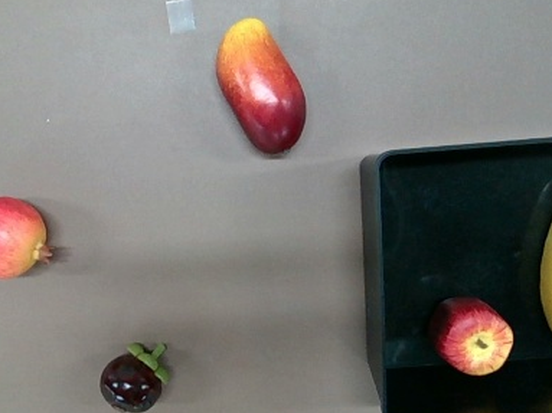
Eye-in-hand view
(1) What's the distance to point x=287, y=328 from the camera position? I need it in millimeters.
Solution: 573 mm, roughly.
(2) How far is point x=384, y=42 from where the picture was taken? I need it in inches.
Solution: Roughly 21.3 in.
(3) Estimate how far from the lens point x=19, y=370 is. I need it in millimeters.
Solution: Point x=19, y=370 sits about 557 mm away.
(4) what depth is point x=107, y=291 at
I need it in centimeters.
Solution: Point x=107, y=291 sits about 55.2 cm away.
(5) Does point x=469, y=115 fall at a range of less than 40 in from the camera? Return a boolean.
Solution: true
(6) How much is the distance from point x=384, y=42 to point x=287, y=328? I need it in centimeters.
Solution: Estimated: 29.3 cm.
